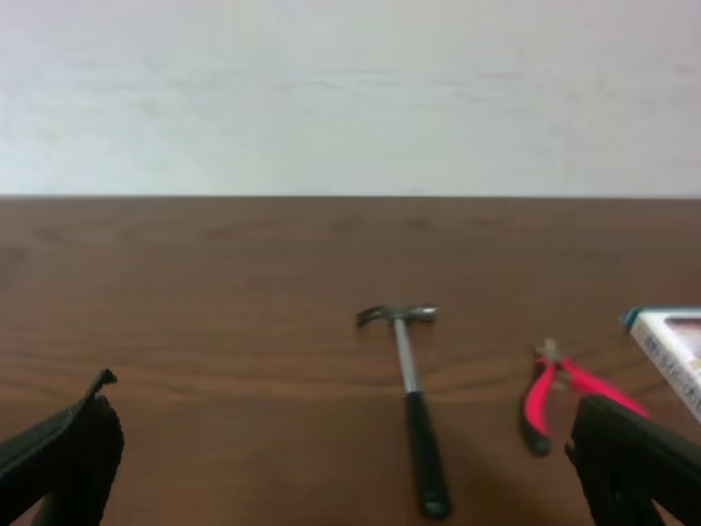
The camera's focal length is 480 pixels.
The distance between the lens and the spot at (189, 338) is 14.7 inches.
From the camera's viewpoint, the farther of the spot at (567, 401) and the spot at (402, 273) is the spot at (402, 273).
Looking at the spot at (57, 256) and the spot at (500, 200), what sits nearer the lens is the spot at (57, 256).
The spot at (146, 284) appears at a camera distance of 17.3 inches.
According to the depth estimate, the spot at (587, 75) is 21.4 inches from the camera.
